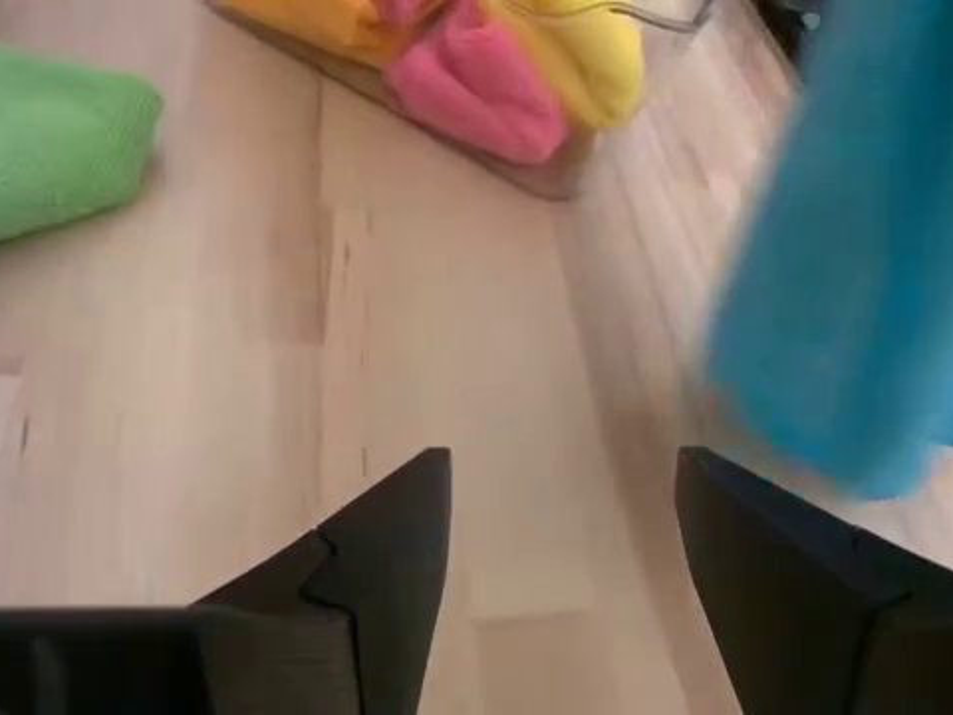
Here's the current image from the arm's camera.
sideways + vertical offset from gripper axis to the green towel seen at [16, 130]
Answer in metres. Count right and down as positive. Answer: (-0.182, -0.053)
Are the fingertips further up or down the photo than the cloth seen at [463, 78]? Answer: down
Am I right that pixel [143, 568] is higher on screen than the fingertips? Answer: no
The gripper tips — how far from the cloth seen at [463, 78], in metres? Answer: 0.254
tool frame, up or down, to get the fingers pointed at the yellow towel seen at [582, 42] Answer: up
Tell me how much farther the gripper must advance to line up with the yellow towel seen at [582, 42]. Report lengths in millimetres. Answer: 234
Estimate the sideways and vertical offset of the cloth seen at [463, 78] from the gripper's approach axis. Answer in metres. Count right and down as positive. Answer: (-0.035, -0.075)
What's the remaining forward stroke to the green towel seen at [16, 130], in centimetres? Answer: 13.8
